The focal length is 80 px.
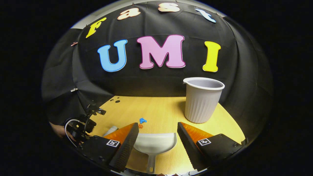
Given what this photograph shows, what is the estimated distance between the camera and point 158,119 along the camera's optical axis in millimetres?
446

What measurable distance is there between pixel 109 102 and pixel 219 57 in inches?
42.90

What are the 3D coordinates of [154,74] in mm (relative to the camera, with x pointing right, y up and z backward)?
(-14, 135, -597)

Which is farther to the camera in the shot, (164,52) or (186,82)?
(164,52)

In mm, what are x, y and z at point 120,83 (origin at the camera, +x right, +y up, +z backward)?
(-340, 65, -659)

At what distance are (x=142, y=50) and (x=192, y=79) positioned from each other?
0.424 meters

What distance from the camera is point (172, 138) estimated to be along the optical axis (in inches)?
11.11

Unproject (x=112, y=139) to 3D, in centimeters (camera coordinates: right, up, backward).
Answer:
(-6.1, -7.8, -7.5)

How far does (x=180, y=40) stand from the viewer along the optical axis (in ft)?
1.458

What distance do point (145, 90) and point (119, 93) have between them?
0.890ft

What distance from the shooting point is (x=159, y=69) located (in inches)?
22.54

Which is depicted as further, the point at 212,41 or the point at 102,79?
the point at 102,79

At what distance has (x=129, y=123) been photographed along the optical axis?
15.93 inches

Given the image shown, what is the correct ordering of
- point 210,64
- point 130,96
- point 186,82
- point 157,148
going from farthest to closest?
point 130,96 > point 210,64 > point 186,82 > point 157,148

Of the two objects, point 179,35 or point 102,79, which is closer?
point 179,35

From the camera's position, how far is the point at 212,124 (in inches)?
12.63

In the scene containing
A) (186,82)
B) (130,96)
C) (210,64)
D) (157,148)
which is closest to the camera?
(157,148)

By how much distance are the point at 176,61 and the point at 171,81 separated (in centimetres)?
18.5

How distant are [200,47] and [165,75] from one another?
393 millimetres

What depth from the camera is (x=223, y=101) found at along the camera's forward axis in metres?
0.596

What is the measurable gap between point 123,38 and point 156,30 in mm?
275

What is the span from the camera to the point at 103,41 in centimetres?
46.1

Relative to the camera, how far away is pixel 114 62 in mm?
563
